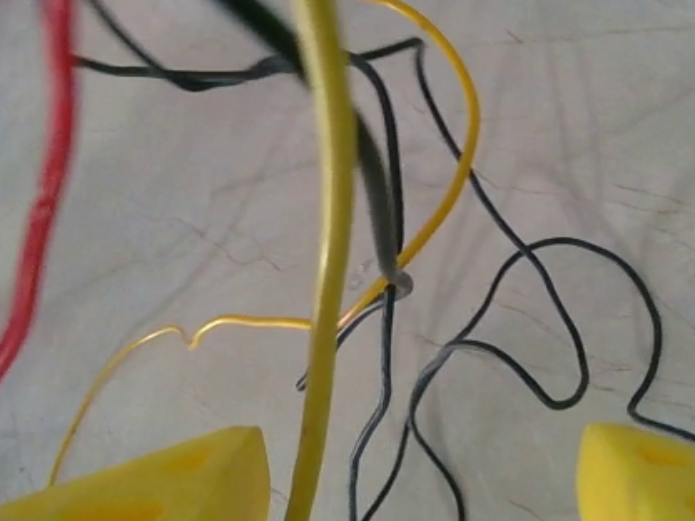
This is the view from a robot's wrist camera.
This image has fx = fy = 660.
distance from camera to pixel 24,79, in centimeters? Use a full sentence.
The distance between the lens and pixel 24,79 is 46.1 cm.
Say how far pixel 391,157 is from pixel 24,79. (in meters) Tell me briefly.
Straight-line distance, pixel 391,157 to pixel 24,79: 0.348 m.
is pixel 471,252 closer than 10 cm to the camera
No
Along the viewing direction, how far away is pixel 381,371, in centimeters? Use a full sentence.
Looking through the camera, pixel 381,371 is about 19.8 cm away.
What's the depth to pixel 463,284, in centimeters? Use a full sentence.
Pixel 463,284 lies at roughly 18.8 cm from the camera.
